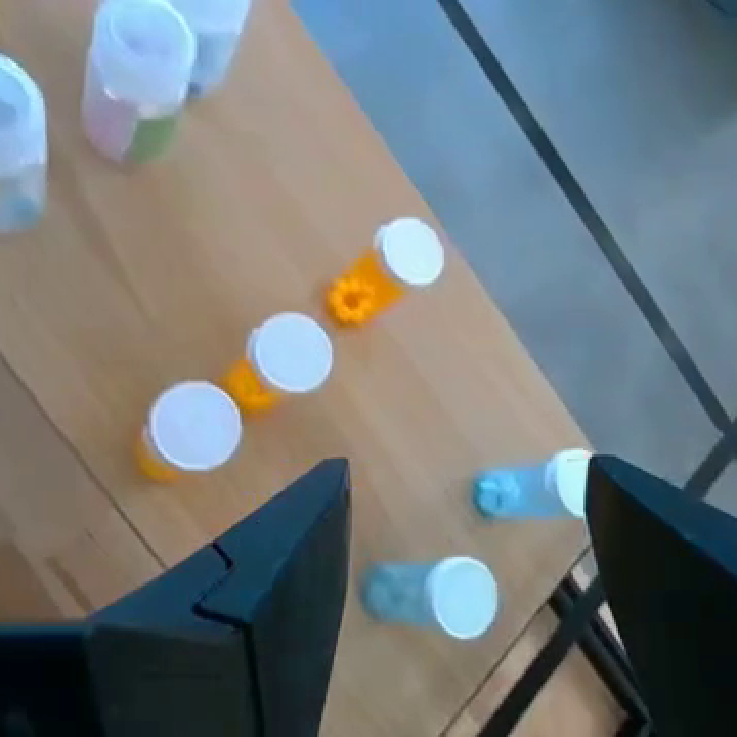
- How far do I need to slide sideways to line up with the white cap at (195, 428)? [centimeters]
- 7.4 cm to the left.
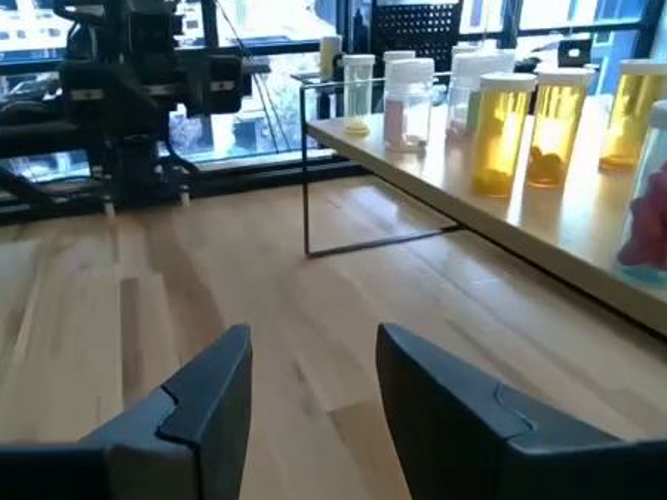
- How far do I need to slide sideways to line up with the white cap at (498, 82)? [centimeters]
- 9.9 cm to the right.
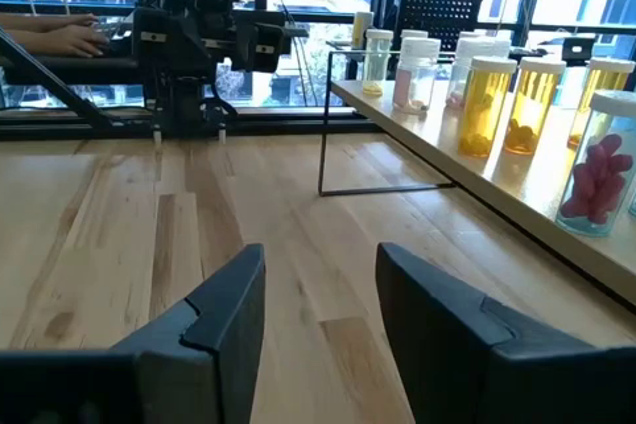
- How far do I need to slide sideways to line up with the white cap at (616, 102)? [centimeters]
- 12.3 cm to the right.
